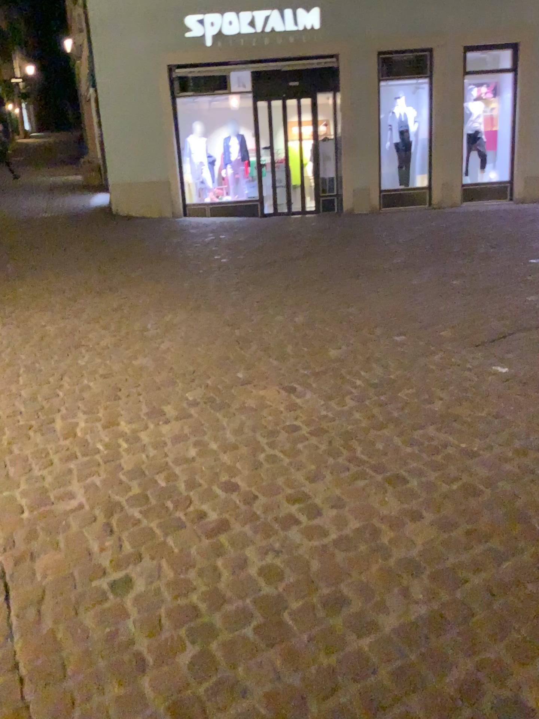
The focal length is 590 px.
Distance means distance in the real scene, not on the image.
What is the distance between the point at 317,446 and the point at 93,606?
1250mm

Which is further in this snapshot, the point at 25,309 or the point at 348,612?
the point at 25,309

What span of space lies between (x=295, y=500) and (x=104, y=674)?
97 centimetres

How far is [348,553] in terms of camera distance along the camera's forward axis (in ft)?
6.64

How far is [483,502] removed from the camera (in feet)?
7.49

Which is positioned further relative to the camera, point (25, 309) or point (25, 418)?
point (25, 309)

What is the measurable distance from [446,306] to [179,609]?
3.64 meters

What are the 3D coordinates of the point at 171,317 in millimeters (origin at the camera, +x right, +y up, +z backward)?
(-750, 264, -4590)

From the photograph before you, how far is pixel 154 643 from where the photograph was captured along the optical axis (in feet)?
5.50

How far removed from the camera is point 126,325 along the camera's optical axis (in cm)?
441

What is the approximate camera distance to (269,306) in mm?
4871

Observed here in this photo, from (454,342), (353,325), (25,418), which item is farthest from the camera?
(353,325)

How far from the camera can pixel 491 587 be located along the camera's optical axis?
1865 mm

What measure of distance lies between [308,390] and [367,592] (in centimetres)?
158

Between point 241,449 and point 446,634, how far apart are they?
1.27 meters

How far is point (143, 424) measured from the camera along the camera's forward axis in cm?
297

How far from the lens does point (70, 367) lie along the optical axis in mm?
3652

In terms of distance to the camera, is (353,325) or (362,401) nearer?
(362,401)

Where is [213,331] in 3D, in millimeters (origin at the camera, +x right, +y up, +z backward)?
(-396, 145, -4285)

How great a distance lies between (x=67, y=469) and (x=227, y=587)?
1039mm

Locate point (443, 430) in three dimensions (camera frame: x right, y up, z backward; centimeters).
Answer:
(85, -38, -288)

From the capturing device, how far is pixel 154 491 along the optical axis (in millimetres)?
2408

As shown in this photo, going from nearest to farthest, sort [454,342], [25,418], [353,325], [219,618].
[219,618] < [25,418] < [454,342] < [353,325]
